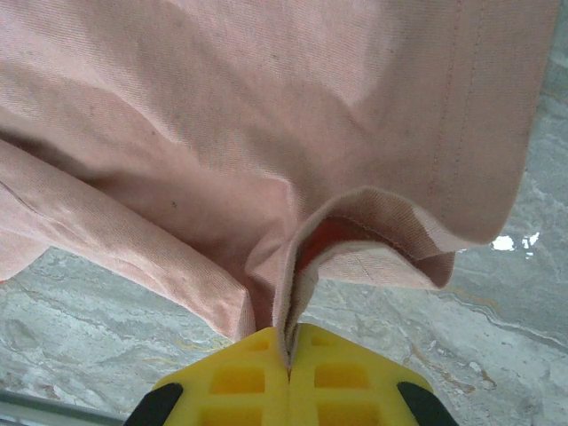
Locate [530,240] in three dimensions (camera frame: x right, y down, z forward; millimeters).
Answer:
(89, 10, 124)

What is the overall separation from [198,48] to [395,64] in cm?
7.2

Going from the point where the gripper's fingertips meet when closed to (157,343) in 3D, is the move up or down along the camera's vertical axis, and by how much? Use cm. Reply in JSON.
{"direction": "down", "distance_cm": 4.6}

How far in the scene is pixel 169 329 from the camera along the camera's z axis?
20.6cm

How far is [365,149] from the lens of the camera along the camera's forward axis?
12.7cm

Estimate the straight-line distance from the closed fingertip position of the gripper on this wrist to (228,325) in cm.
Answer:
8.2

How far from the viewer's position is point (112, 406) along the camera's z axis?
0.877 feet

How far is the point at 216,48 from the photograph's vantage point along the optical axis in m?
0.13

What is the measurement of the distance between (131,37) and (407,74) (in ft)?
0.33

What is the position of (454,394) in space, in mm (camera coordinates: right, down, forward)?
(81, 86, 163)

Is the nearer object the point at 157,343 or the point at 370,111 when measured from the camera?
the point at 370,111

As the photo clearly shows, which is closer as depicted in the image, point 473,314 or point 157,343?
point 473,314

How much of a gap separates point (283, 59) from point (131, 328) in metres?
0.19

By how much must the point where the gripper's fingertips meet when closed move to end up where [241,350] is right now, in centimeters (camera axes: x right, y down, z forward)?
(-1.1, -0.5, -1.6)

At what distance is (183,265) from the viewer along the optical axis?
0.16m

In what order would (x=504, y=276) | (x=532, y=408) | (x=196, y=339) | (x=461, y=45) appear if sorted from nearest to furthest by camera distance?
(x=461, y=45), (x=504, y=276), (x=532, y=408), (x=196, y=339)

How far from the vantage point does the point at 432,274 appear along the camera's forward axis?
127 millimetres

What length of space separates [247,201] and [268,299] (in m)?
0.05

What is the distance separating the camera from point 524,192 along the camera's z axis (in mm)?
118

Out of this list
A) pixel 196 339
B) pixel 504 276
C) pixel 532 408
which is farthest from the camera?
pixel 196 339

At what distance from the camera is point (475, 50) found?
4.16 inches

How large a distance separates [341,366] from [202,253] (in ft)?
0.35

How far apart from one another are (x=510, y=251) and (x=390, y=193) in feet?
0.18

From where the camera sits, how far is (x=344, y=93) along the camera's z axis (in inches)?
4.79

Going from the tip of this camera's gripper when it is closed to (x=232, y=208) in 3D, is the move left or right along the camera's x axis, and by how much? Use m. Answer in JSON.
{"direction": "left", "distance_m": 0.024}

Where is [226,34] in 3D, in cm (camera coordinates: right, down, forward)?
(-2.1, -6.5, 12.5)
